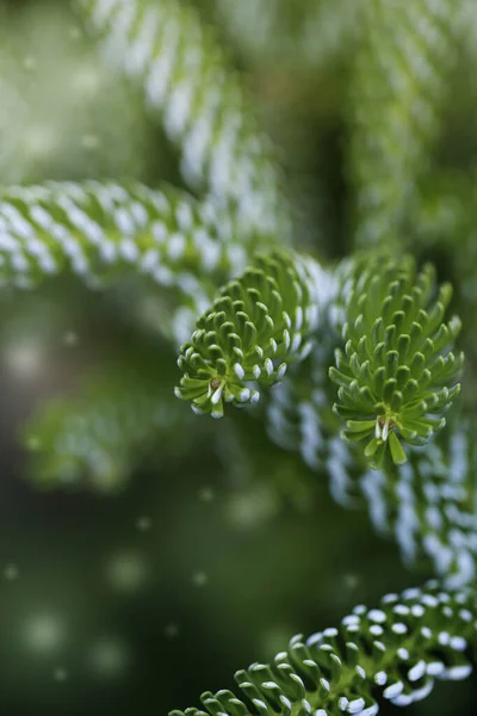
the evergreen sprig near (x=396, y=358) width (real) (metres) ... 0.03
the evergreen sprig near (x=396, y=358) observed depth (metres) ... 0.26
